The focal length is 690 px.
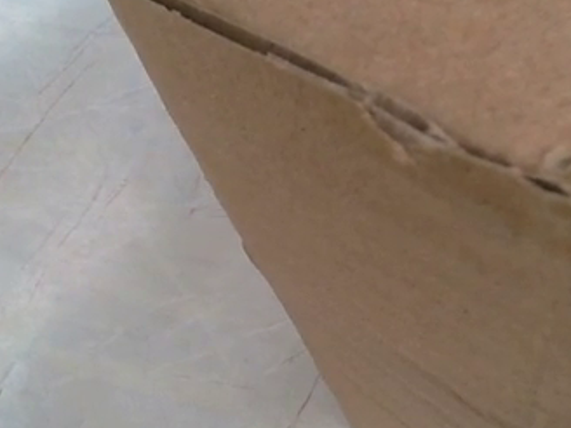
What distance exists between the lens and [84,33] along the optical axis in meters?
0.241

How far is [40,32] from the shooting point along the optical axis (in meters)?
0.241

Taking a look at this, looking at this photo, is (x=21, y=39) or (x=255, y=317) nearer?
(x=255, y=317)

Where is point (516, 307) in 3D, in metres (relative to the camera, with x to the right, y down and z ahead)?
(0.024, 0.010, 0.070)

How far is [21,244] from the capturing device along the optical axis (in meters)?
0.211

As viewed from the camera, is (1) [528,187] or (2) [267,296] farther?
(2) [267,296]

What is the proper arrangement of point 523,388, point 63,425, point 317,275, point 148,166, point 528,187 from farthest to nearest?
1. point 148,166
2. point 63,425
3. point 317,275
4. point 523,388
5. point 528,187

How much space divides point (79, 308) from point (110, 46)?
9.3 cm

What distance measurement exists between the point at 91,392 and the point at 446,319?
0.138 m

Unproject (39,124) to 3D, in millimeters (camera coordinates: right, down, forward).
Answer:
(-81, -29, 227)

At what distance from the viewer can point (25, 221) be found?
0.701ft

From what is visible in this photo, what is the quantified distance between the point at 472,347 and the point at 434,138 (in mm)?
34

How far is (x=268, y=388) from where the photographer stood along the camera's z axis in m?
0.195

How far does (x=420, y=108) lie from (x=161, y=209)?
160 millimetres

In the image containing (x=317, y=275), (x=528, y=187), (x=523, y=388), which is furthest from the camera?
(x=317, y=275)

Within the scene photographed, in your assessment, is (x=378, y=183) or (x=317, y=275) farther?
(x=317, y=275)

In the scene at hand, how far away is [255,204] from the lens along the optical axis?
10.3 centimetres

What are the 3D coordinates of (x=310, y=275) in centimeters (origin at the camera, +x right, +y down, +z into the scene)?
(0.4, 1.0, 10.9)

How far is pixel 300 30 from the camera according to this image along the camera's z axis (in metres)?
0.073

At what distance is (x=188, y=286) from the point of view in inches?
8.13

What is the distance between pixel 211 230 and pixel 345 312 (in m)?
0.110

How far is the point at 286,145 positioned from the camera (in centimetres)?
8.2
